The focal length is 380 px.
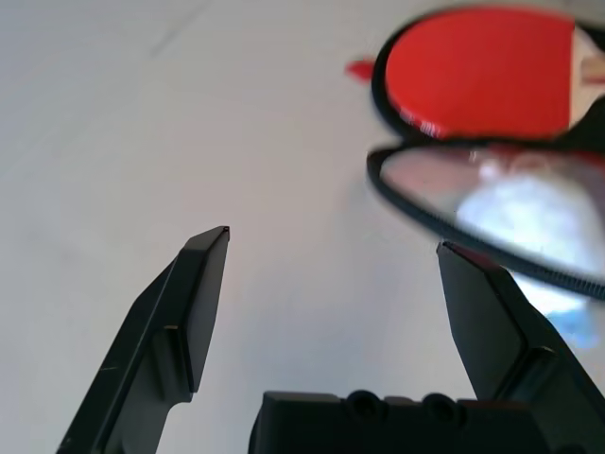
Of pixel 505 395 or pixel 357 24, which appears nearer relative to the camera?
pixel 505 395

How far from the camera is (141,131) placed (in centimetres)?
36.6

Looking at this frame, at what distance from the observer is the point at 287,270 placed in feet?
0.90

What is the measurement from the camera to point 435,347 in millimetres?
229

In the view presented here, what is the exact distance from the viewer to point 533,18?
309 mm

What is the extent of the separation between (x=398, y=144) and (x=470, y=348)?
0.22 m

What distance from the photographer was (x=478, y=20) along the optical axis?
1.054ft

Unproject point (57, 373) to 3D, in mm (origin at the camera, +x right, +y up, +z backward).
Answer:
(-181, -107, -274)

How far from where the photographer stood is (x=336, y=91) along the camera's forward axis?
33.7cm

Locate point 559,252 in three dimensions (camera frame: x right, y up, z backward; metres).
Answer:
(0.167, -0.015, -0.241)

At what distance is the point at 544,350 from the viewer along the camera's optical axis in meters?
0.08

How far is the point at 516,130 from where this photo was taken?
0.27 meters

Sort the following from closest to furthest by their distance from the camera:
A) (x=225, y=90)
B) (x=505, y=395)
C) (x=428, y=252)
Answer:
(x=505, y=395)
(x=428, y=252)
(x=225, y=90)

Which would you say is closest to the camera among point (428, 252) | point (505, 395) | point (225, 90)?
point (505, 395)

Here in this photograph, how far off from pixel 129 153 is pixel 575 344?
381 millimetres

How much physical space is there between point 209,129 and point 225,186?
0.225 ft

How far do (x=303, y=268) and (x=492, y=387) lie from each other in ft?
0.62

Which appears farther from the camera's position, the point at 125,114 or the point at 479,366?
the point at 125,114

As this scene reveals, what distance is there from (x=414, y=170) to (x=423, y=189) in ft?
0.06

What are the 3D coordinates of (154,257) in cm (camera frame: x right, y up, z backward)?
(-11.8, -2.3, -29.8)

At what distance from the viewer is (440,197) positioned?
0.911 ft

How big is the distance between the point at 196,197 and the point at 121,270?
3.31 inches

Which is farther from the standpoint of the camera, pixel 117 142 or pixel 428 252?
pixel 117 142
